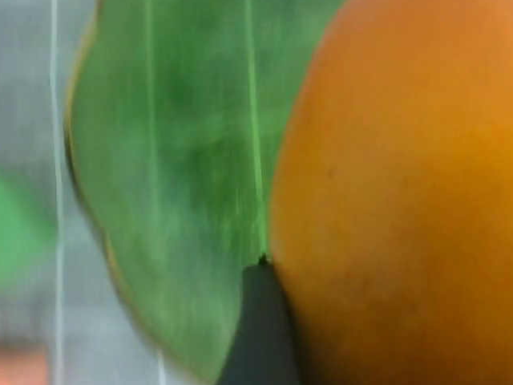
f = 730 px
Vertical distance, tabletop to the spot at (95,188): 3.5 cm
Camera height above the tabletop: 32.1 cm
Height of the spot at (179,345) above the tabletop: 3.6 cm
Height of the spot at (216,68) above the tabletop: 0.0 cm
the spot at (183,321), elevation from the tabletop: 2.5 cm
